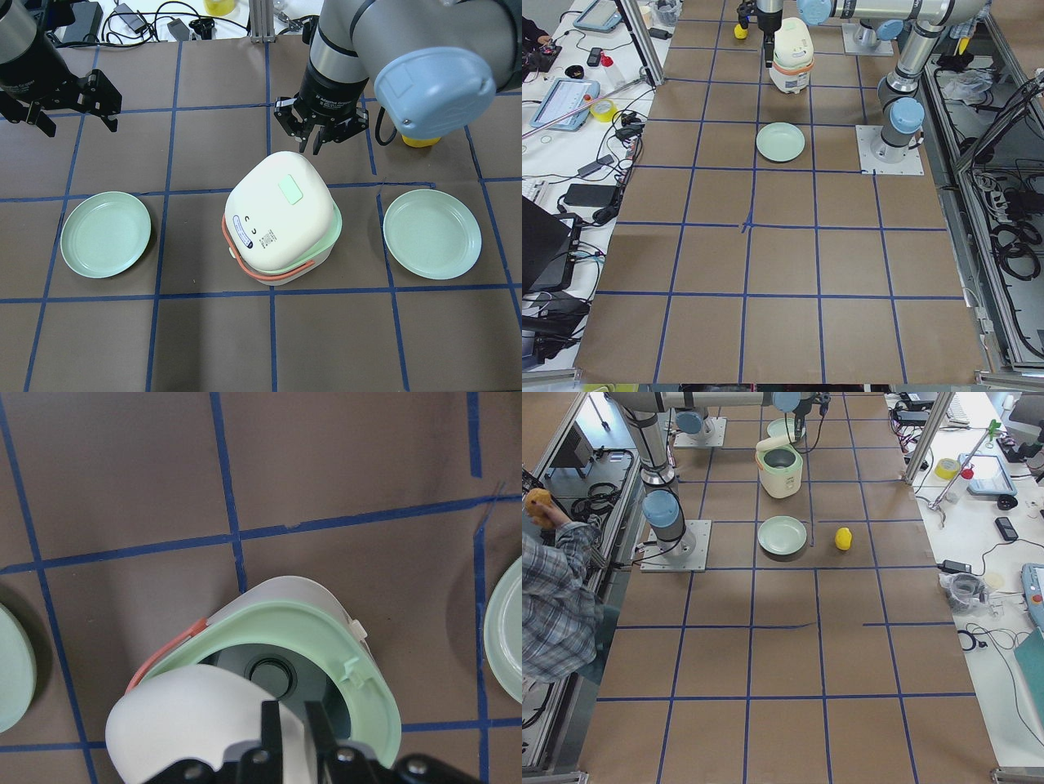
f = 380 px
The dark inner pot at (277,673) is at a depth of 39 cm.
